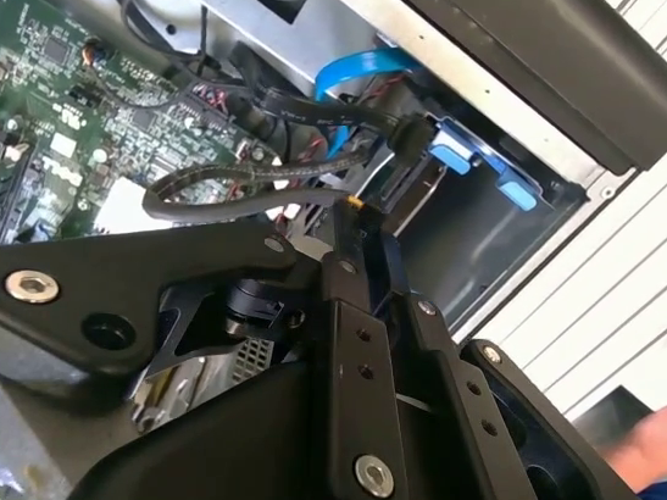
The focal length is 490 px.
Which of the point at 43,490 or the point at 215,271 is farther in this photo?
the point at 215,271

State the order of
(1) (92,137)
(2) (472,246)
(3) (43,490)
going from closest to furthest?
(3) (43,490), (2) (472,246), (1) (92,137)

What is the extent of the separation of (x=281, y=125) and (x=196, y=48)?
0.068 m

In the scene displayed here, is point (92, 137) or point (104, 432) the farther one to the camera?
point (92, 137)

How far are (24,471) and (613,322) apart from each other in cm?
45.0

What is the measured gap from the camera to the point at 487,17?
14.6 cm

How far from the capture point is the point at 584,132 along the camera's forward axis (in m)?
0.163

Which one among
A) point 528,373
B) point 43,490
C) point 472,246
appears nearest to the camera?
point 43,490

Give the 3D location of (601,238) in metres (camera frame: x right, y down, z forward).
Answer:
(0.208, -0.009, 0.370)

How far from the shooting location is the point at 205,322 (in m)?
0.105

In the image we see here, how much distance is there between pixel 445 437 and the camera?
8.4 centimetres

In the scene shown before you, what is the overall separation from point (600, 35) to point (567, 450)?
128mm

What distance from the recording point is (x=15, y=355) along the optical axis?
0.212 feet

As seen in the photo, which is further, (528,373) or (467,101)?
(528,373)

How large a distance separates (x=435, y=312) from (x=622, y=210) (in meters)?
0.307

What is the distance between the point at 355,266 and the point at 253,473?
0.223 feet

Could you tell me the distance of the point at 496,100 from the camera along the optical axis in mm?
158

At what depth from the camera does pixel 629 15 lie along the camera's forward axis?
0.958 feet

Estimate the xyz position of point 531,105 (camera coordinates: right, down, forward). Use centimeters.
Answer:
(6.6, -4.8, 15.9)

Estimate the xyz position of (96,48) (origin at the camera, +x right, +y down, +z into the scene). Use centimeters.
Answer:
(-13.7, -11.7, 28.2)

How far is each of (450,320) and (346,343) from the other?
0.465 feet

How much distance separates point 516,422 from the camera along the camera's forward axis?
0.103m

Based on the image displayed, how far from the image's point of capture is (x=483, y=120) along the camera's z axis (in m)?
0.179
